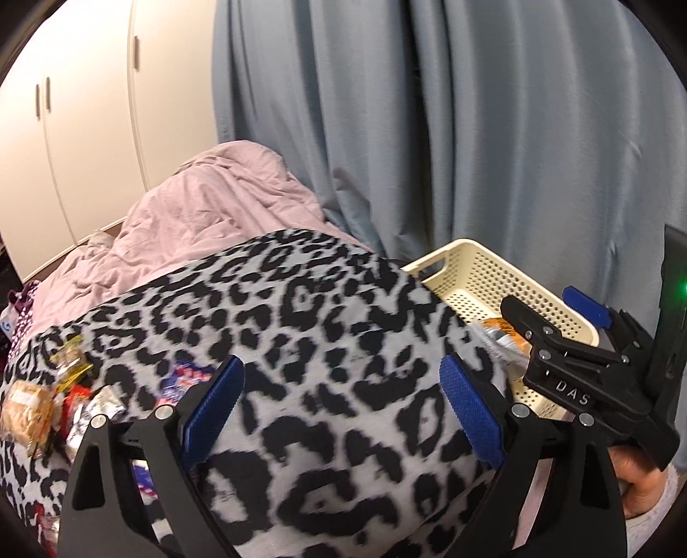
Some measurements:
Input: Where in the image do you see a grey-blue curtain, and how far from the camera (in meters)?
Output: 472,128, 0.309 m
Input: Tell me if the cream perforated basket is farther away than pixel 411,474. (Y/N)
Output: Y
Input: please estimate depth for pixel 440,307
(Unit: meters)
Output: 0.265
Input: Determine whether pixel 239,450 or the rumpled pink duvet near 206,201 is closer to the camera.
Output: pixel 239,450
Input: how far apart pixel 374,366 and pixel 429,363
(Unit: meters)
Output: 0.047
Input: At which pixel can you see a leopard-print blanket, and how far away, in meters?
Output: 300,326, 0.243 m
